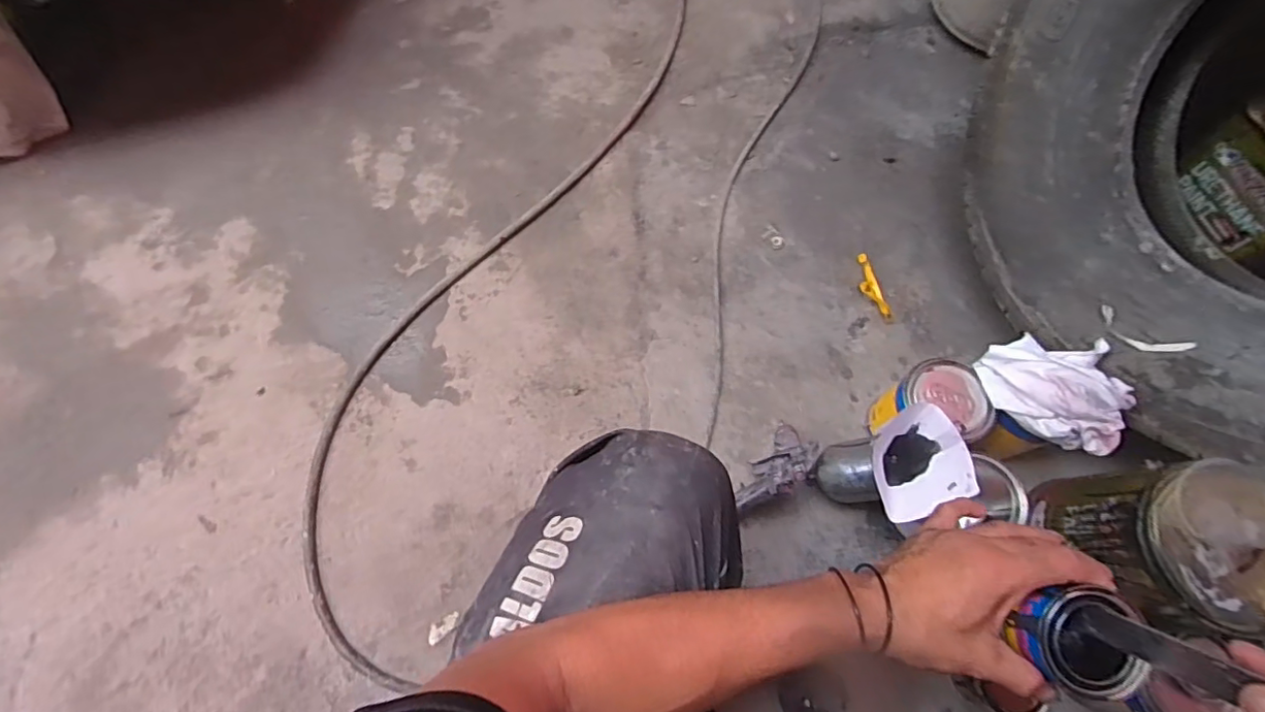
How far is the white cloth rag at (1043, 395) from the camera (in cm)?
64.7
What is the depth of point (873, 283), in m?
0.879
